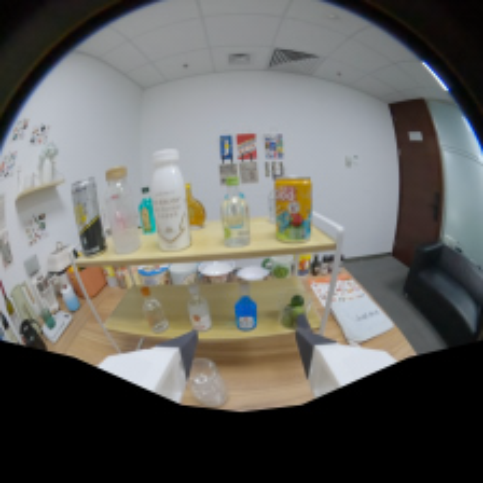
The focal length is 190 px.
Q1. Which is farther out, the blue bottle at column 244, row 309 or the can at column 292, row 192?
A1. blue bottle

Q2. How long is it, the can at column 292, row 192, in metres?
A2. 0.087

